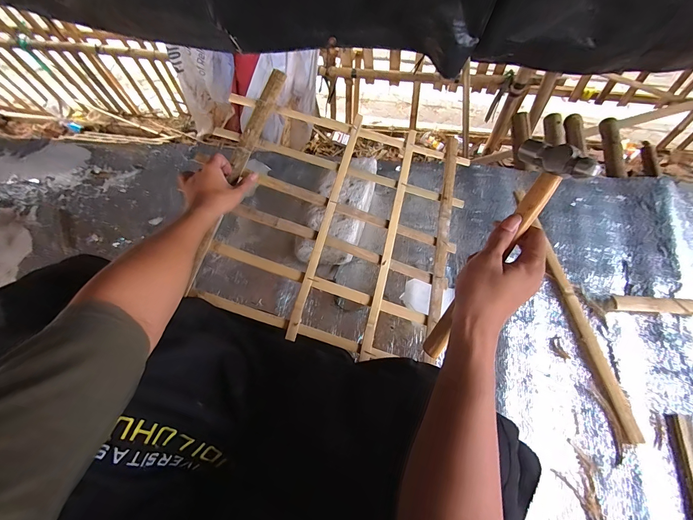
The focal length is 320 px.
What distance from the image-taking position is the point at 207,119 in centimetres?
144.4

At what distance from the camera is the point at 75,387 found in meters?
0.223

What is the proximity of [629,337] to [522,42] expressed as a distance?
812mm

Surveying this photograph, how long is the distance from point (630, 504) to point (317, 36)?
1.311 meters

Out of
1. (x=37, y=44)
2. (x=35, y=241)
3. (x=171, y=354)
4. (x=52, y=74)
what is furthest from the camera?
(x=52, y=74)

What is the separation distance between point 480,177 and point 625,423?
530 millimetres

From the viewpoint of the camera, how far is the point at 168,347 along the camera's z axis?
1.219 ft

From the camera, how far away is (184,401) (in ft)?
1.257

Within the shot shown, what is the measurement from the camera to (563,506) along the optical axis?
50.2cm

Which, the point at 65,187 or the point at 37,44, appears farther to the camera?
the point at 37,44

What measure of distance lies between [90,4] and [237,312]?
1266mm

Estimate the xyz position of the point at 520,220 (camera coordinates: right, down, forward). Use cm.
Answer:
(18.0, -4.1, 34.0)

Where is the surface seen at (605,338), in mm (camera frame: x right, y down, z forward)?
(472, 142, 604)

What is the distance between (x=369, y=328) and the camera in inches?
21.81

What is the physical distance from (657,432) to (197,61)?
1.567 meters

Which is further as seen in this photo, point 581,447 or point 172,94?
point 172,94

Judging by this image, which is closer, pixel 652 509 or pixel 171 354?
pixel 171 354

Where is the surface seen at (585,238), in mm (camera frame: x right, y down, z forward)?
(501, -45, 692)

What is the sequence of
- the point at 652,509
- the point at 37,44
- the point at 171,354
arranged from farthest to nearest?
the point at 37,44, the point at 652,509, the point at 171,354

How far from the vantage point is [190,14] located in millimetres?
959

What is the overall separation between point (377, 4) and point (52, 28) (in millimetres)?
1386

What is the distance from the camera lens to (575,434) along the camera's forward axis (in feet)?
1.781

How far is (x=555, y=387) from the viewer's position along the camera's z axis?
1.876 ft
